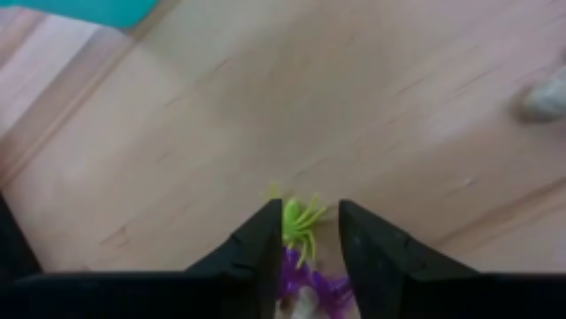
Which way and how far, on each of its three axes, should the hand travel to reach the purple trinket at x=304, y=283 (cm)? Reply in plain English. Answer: I'd say 0.2 centimeters to the left, 3.4 centimeters down and 0.0 centimeters back.
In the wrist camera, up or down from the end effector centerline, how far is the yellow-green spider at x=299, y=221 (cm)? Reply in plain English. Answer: 0.8 centimeters down in the tool frame.
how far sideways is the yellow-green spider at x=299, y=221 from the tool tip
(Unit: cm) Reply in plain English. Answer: 0.4 centimeters to the left, more or less.
